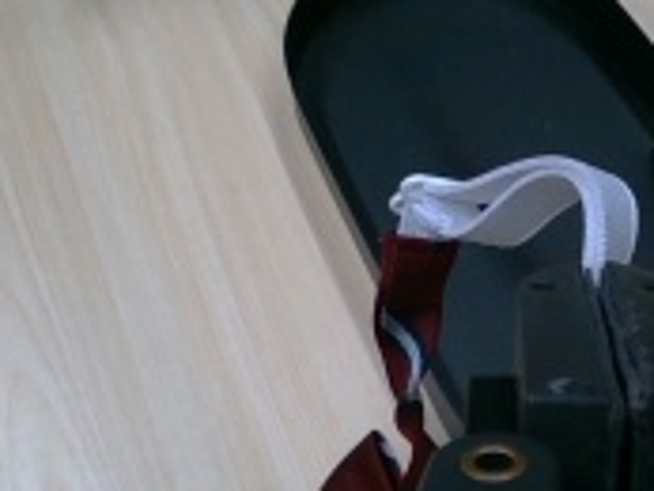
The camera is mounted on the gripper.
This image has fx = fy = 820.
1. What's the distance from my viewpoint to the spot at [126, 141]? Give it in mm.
It's 379 mm away.
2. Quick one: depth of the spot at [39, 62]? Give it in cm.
Roughly 40.7 cm.
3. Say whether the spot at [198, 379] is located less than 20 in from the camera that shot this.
Yes
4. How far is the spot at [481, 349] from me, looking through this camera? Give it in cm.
30.8 cm, roughly.
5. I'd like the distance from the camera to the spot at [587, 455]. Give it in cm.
Looks like 7.3 cm.
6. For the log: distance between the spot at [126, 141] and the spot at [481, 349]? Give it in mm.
approx 179 mm
